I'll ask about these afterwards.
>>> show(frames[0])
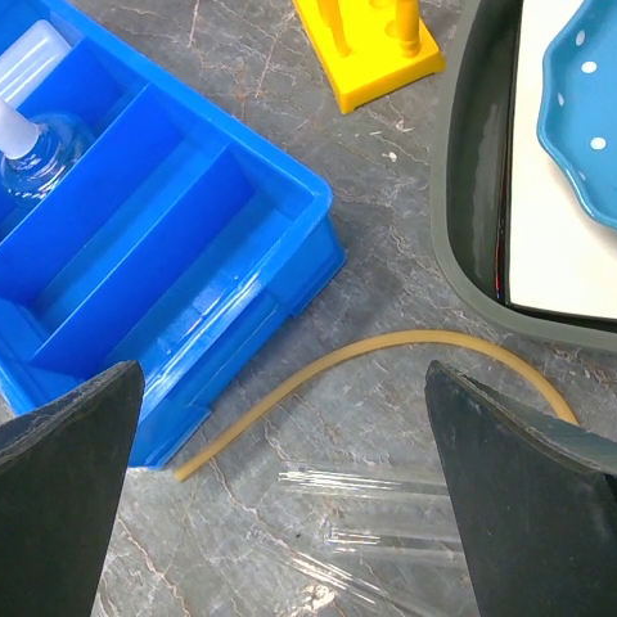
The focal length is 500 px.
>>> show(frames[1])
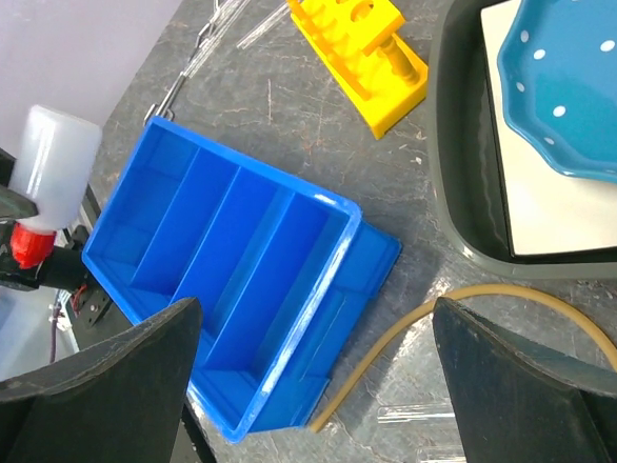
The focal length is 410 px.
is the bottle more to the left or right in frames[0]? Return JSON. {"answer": "left"}
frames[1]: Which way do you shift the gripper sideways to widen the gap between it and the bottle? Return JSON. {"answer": "right"}
